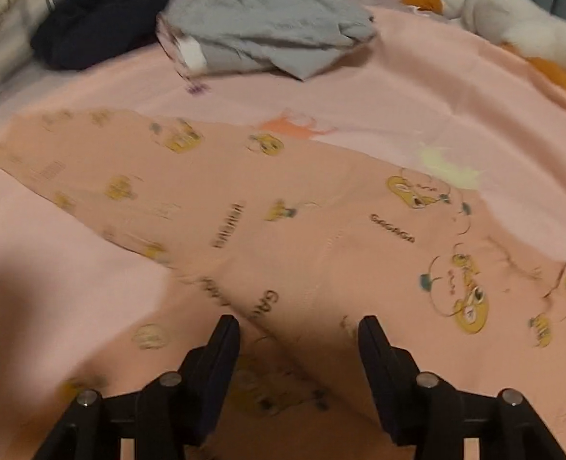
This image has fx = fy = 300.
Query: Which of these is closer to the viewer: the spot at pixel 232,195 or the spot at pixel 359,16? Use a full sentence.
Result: Of the spot at pixel 232,195 and the spot at pixel 359,16, the one in front from the camera's view is the spot at pixel 232,195.
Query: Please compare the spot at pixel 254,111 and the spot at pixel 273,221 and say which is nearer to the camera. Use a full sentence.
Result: Between the spot at pixel 273,221 and the spot at pixel 254,111, the nearer to the camera turns out to be the spot at pixel 273,221.
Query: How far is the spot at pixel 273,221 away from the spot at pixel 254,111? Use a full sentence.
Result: From the spot at pixel 273,221 to the spot at pixel 254,111 it is 13.7 cm.
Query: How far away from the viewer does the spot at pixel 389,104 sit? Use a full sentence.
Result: From the lens, the spot at pixel 389,104 is about 30.3 cm away.
